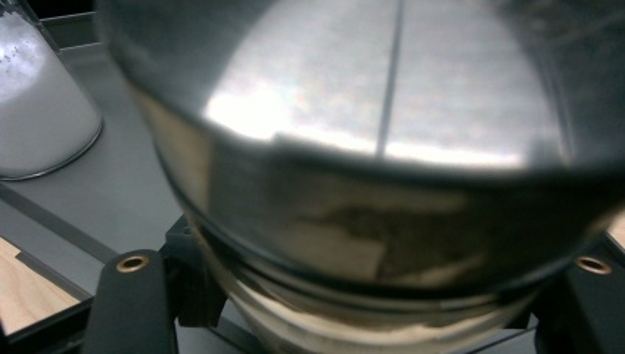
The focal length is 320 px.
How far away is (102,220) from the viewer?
164mm

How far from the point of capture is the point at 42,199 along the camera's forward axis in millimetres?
171

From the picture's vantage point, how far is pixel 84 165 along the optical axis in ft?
0.608

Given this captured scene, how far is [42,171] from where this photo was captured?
0.179 metres

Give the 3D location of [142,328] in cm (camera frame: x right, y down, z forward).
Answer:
(-2.6, 2.3, 4.9)

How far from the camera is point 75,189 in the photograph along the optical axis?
175 mm

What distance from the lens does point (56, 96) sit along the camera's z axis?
17.2 centimetres

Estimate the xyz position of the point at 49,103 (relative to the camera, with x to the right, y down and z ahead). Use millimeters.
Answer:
(-139, -39, 169)

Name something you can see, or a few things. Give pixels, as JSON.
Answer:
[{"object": "shiny metal lid", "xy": [369, 148]}]

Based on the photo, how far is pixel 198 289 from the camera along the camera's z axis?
0.073 metres

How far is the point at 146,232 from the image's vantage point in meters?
0.160
